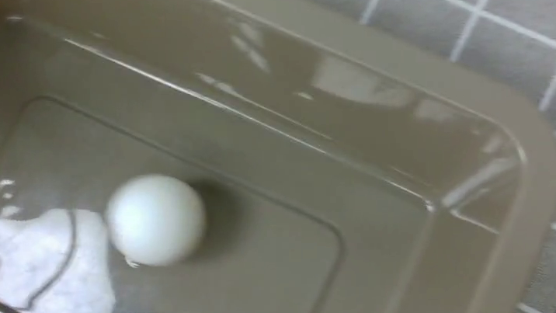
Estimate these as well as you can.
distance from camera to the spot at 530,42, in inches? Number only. 13
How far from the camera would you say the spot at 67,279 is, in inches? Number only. 14
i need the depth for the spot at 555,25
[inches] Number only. 13
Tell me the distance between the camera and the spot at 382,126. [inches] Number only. 11
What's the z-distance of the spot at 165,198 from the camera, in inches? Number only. 12
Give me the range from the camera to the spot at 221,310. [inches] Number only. 13
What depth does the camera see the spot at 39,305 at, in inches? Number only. 14
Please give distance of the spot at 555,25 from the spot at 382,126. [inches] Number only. 4
